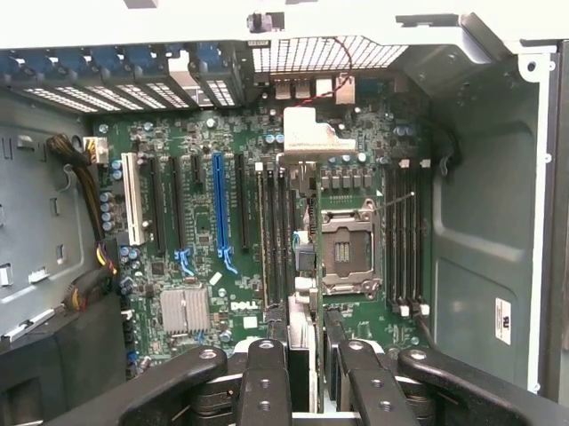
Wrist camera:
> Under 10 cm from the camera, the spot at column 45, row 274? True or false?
false
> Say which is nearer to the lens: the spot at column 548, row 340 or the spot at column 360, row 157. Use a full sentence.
Between the spot at column 548, row 340 and the spot at column 360, row 157, the one that comes first in depth is the spot at column 548, row 340.
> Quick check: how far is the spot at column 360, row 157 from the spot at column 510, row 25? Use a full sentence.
Taking depth into account, the spot at column 360, row 157 and the spot at column 510, row 25 are 16.2 cm apart.
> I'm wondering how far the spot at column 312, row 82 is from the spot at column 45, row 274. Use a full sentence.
The Euclidean distance from the spot at column 45, row 274 to the spot at column 312, row 82 measures 26.6 cm.
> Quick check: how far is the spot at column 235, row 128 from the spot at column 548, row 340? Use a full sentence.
The segment joining the spot at column 235, row 128 and the spot at column 548, row 340 has a length of 28.6 cm.
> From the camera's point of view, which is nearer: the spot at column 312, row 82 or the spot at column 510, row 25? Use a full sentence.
Of the spot at column 312, row 82 and the spot at column 510, row 25, the one in front from the camera's view is the spot at column 510, row 25.
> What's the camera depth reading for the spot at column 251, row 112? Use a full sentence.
From the lens, the spot at column 251, row 112 is about 32.9 cm away.
